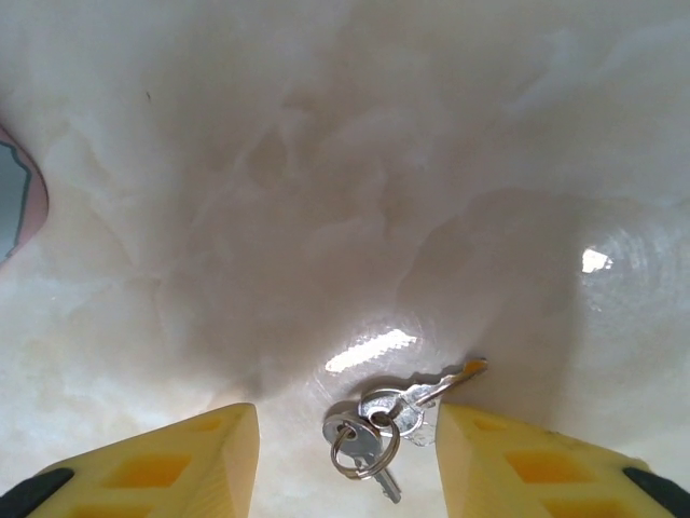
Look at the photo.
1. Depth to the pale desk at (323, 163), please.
2.8 in or so.
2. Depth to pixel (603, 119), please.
2.4 in or so.
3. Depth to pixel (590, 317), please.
2.9 in or so.
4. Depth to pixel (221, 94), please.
2.8 in or so.
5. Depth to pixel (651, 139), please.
2.4 in or so.
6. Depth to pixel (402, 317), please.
3.2 in or so.
